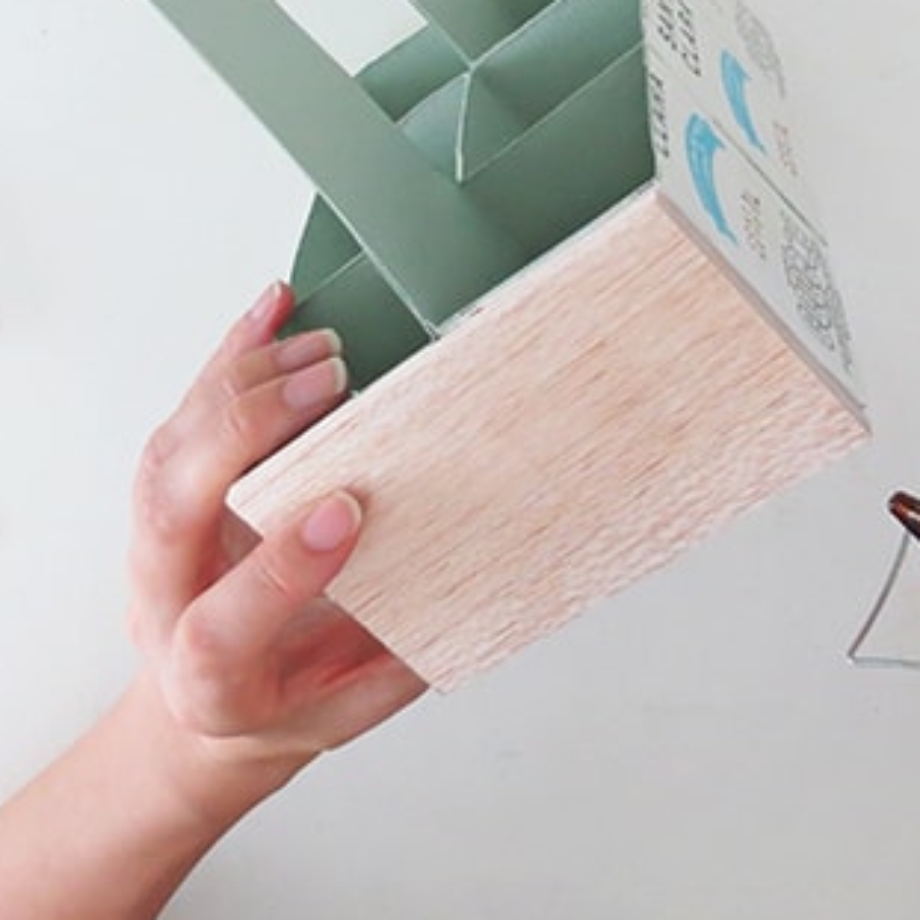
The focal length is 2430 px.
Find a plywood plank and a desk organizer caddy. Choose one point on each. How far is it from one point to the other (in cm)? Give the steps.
Plywood plank: at (560, 445), depth ≈ 63.2 cm
Desk organizer caddy: at (486, 214), depth ≈ 66.2 cm
Gap across the image ≈ 6.3 cm
Depth gap = 66.2 − 63.2 = 3.0 cm
Total distance = √(gap across the image² + depth gap²) = √(6.3² + 3.0²) = 7.0 cm
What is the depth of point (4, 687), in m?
0.857
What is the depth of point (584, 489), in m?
0.642
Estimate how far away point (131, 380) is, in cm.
85.9
